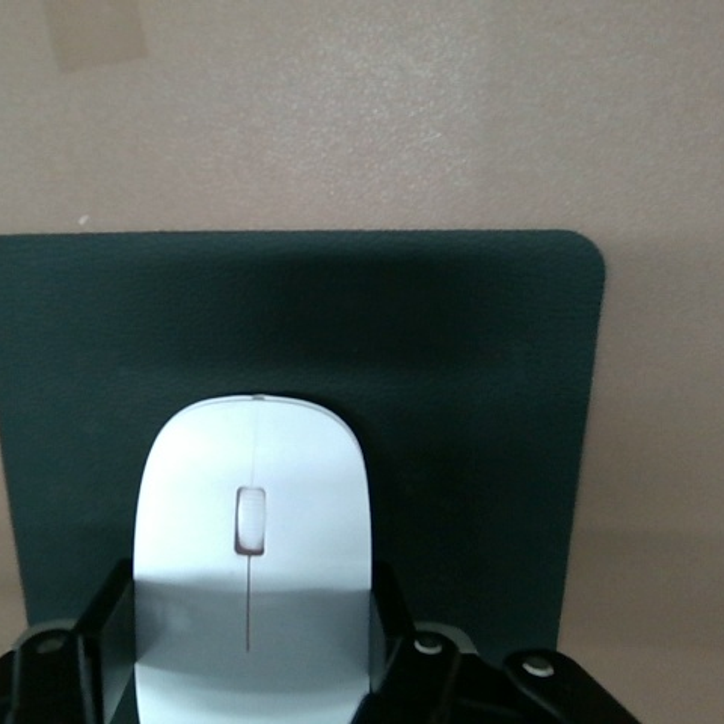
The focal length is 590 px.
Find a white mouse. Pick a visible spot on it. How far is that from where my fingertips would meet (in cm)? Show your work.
Where the fingertips would meet: at (253, 589), depth ≈ 16.4 cm
White mouse: at (252, 531), depth ≈ 13.7 cm
Ahead = object depth - fingertip depth = 13.7 - 16.4 = -2.7 cm
Right of the fingertips ≈ 0.2 cm
Down from the fingertips ≈ -2.4 cm
Distance = √(ahead² + right² + down²) = √((-2.7)² + 0.2² + (-2.4)²) = 3.6 cm
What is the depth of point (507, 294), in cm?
14.1
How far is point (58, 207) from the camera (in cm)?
15.1
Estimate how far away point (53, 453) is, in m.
0.169
